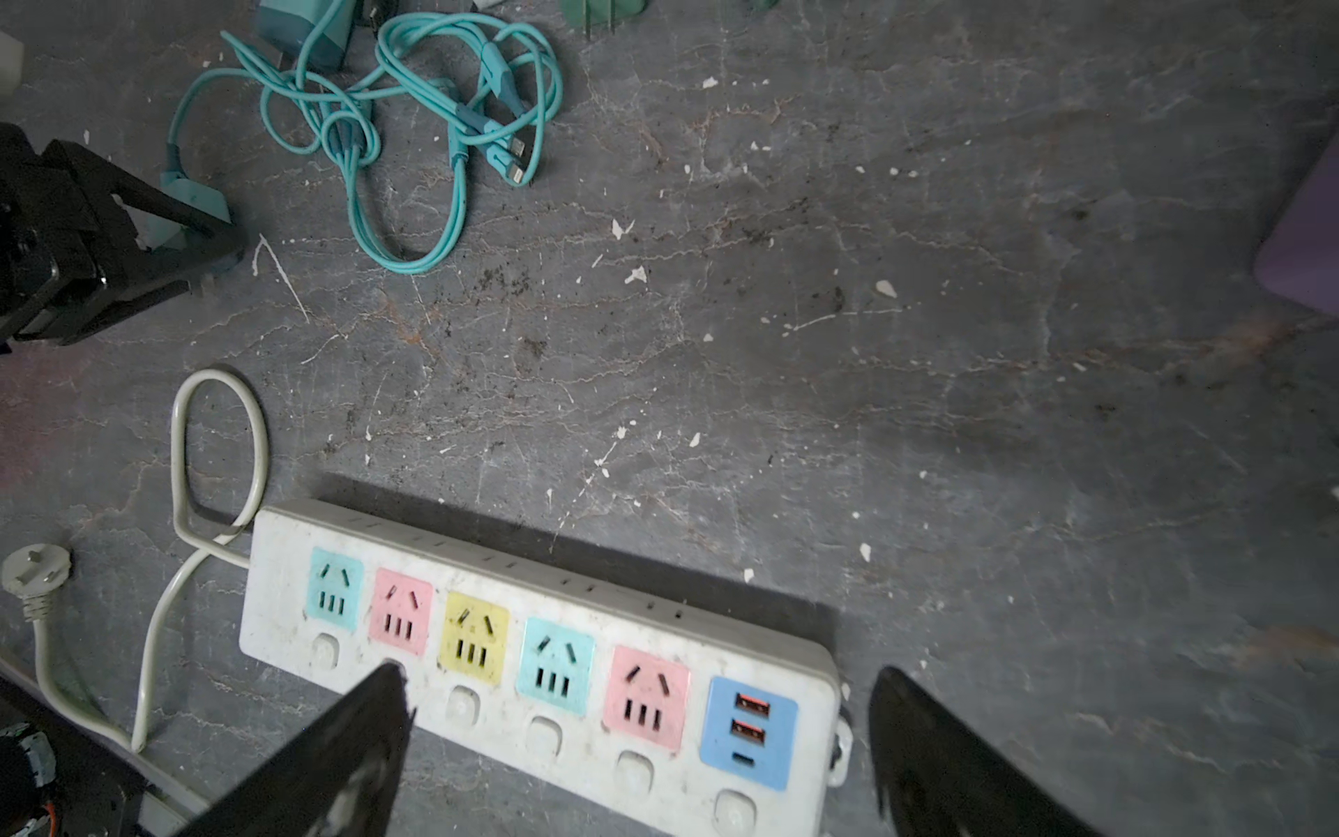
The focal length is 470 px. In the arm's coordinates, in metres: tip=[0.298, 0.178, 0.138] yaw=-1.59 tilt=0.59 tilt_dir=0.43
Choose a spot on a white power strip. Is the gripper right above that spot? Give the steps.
White power strip: at (662, 707)
Where the gripper would land: (715, 549)
Error right in the picture ≈ -0.018 m
Error up in the picture ≈ -0.055 m
Picture right, in the arm's axes = (cos(yaw), sin(yaw)) = (cos(-1.59), sin(-1.59)) = (-0.019, -1.000)
Picture up, in the arm's axes = (-sin(yaw), cos(yaw)) = (1.000, -0.019)
Move = error right * picture right + error up * picture up = -0.018 * (-0.019, -1.000) + (-0.055) * (1.000, -0.019) = (-0.055, 0.019) m
Goal = tip + move = (0.298, 0.178) + (-0.055, 0.019) = (0.243, 0.197) m
Distance to move = sqrt((-0.055)^2 + 0.019^2) = 0.058 m
Lined up (within 0.02 m)? 0.058 >= 0.02, so no
